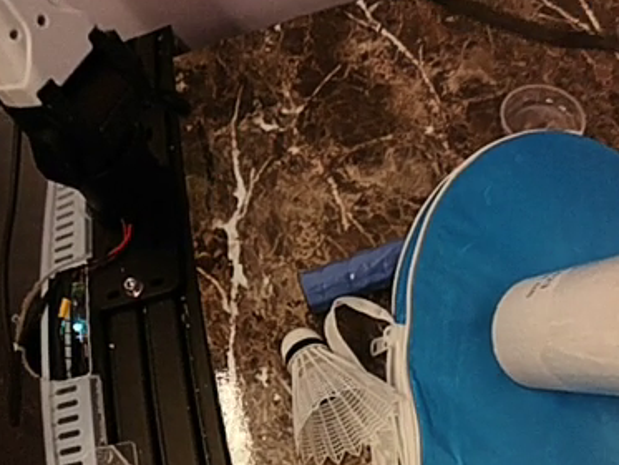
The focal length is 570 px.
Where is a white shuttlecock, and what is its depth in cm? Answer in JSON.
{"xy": [342, 406], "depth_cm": 30.3}
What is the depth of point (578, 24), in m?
0.46
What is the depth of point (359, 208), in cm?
39.9
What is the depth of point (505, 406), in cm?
29.9
